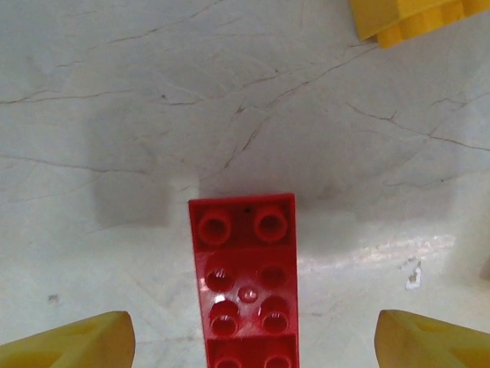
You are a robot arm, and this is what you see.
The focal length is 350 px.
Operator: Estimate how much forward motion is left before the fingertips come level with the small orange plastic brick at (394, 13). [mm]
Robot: 23 millimeters
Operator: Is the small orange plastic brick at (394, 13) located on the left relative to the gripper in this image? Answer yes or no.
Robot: no
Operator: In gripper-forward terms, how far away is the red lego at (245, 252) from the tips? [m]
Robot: 0.018 meters
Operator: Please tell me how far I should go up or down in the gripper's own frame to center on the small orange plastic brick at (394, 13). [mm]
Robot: up 76 millimeters
